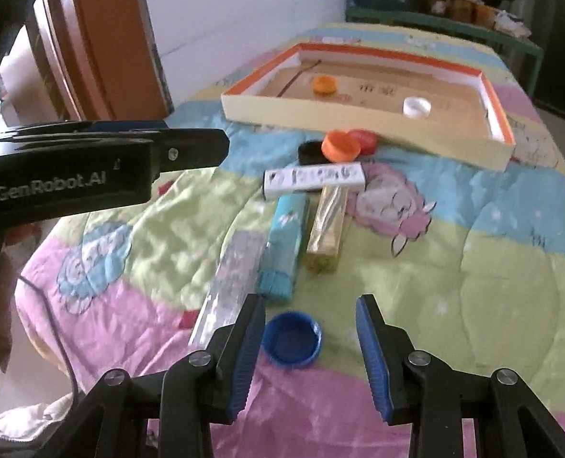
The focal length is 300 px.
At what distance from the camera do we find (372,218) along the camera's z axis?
0.200 metres

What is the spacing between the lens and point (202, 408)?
0.064 metres

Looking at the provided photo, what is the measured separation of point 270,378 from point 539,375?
15.8 centimetres

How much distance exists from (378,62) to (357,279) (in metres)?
0.377

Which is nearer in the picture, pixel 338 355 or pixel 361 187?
pixel 338 355

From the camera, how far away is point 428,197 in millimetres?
206

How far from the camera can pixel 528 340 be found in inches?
4.79

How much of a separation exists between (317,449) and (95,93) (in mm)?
392

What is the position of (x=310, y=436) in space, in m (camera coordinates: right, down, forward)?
(0.011, 0.100, 0.116)

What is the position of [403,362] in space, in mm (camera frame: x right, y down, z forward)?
(35, 39, 75)

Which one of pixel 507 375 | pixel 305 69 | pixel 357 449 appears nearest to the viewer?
pixel 507 375

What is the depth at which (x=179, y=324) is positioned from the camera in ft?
0.546

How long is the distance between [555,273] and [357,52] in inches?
16.06

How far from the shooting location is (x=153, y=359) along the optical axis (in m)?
0.151

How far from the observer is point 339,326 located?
0.153 m

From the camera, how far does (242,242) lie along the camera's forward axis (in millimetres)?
178

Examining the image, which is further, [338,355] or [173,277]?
[173,277]
